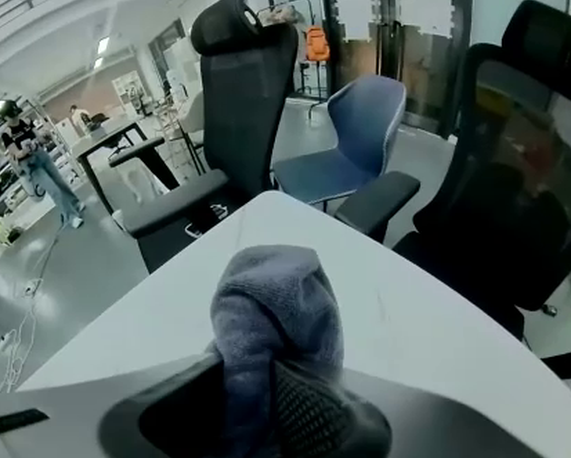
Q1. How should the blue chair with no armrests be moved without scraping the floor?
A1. Lift it by its seat or backrest rather than dragging it.

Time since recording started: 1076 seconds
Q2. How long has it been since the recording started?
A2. 1076 seconds

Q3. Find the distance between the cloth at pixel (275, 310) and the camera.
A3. 8.8 cm.

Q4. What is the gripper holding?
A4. A grey-blue cloth

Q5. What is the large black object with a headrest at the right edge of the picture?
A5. An office chair

